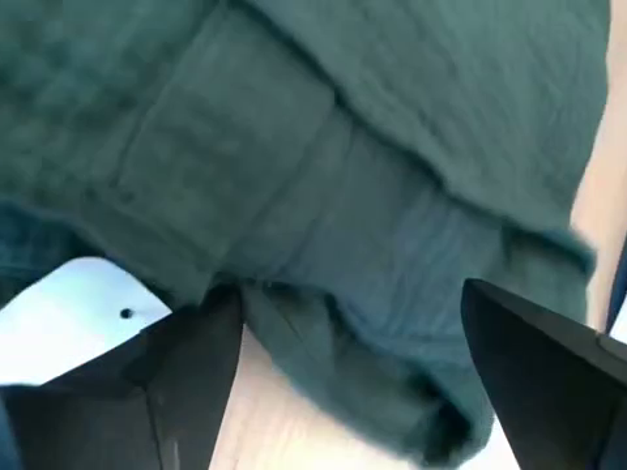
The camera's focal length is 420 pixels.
[request] Could you figure out which of point (243, 406) and point (618, 129) is farther away?
[reply] Point (618, 129)
[request] What's the as-the-crow-flies distance from point (618, 129) to point (188, 392)? Measure in centimetres.
[reply] 27.9 cm
[request] Point (250, 360) further away than point (601, 421)?
[reply] Yes
[request] Given 20 cm, is point (188, 392) nearer the camera than that?
[reply] Yes
[request] From this vantage point, how far off is point (179, 413)? Measure in centimetres.
[reply] 6.8 cm
[request] distance from camera to point (39, 347)? Measure in centimetres.
[reply] 9.8 cm
